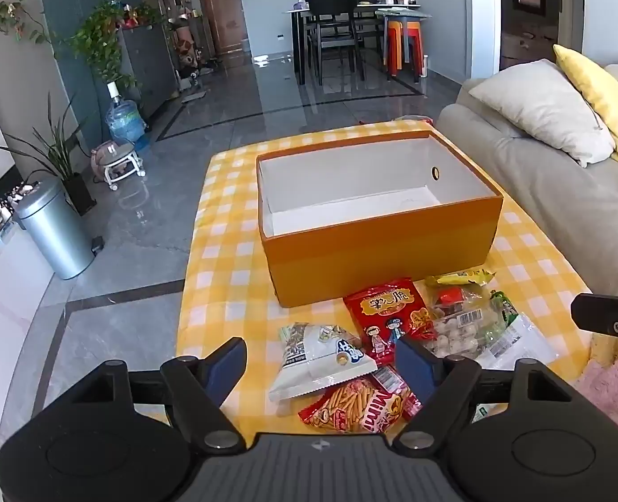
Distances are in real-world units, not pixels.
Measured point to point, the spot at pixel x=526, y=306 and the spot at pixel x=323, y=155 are 374 mm apart.
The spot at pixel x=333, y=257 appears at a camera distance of 371 mm.
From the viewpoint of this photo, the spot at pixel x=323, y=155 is 514 mm away.
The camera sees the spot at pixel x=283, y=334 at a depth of 368 mm.
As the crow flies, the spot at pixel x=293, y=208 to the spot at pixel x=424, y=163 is 244 mm.
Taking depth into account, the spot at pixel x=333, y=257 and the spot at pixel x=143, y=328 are 828 mm apart.
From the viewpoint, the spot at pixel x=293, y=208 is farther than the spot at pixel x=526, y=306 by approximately 213 mm.
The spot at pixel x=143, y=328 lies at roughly 940 mm from the camera.
